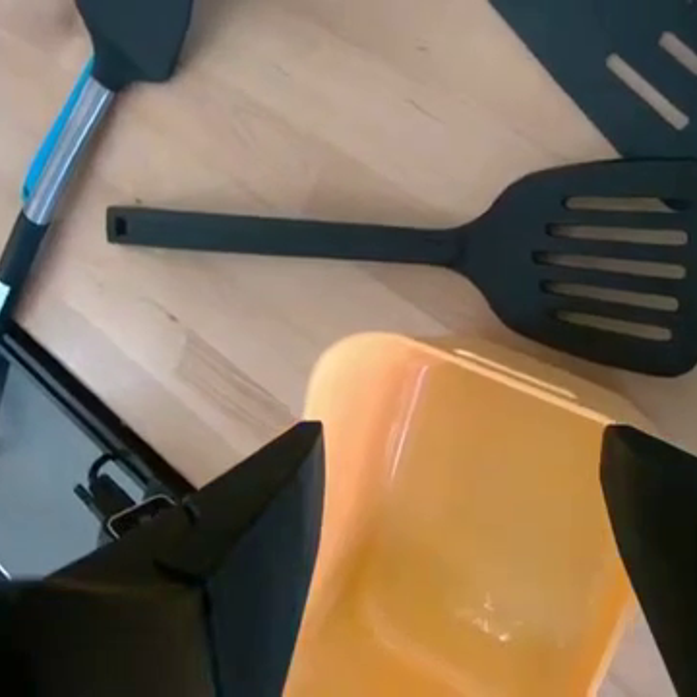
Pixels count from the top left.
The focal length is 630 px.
Operator: What is the projected distance from the fingertips to the black slotted turner at <434, 241> along the approach direction? Reply in plain English.
Robot: Along the tool axis, the black slotted turner at <434, 241> sits beyond the tool tip by 19.6 centimeters.
